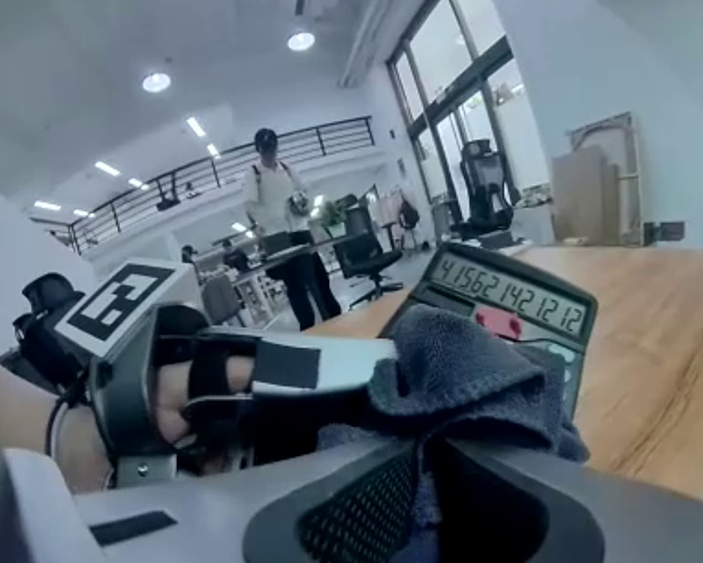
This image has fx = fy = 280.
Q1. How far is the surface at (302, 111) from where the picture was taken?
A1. approx. 5.77 meters

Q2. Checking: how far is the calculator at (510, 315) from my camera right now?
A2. approx. 0.15 meters

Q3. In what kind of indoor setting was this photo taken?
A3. An open office or workspace

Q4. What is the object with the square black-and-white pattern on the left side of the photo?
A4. A fiducial marker

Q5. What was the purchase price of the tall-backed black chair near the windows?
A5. The price of the chair cannot be determined from the photo.

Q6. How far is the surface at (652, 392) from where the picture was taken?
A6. approx. 0.15 meters

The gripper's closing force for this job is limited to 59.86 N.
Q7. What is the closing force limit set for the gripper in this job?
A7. The closing force limit is 59.86 N.

